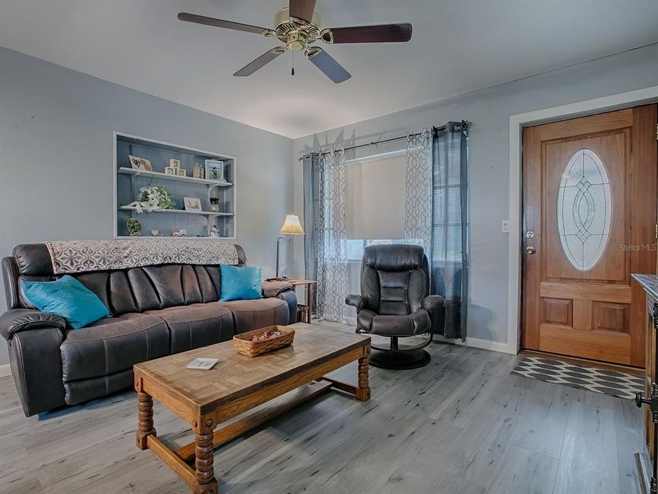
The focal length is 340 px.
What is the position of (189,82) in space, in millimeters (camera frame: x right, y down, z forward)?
(-1348, -1586, 3270)

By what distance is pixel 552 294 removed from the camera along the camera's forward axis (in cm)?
318

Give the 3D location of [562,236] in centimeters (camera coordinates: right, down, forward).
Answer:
(215, -10, 312)

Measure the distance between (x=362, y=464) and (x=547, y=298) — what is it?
8.38 ft

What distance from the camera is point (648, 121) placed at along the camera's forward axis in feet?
8.98

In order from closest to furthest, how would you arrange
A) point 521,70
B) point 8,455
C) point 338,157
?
point 8,455
point 521,70
point 338,157

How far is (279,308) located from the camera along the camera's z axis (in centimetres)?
335

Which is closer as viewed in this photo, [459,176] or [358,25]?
[358,25]

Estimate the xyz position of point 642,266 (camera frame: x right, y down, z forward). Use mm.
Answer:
(2567, 160, 2770)

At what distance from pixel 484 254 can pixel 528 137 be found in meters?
1.20

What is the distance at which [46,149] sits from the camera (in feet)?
9.57

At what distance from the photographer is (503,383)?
2570 millimetres

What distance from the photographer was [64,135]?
3.00 m

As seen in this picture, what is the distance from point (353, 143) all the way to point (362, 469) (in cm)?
370

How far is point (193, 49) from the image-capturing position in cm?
269

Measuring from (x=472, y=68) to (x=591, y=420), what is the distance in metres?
2.79

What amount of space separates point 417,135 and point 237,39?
2.09 meters

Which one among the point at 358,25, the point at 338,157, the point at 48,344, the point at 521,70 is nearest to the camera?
the point at 48,344

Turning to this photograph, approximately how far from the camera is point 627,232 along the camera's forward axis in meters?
2.83

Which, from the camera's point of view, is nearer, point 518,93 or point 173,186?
point 518,93

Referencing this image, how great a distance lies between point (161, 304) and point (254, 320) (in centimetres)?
86

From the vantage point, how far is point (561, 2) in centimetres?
213

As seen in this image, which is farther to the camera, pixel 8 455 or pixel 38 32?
pixel 38 32
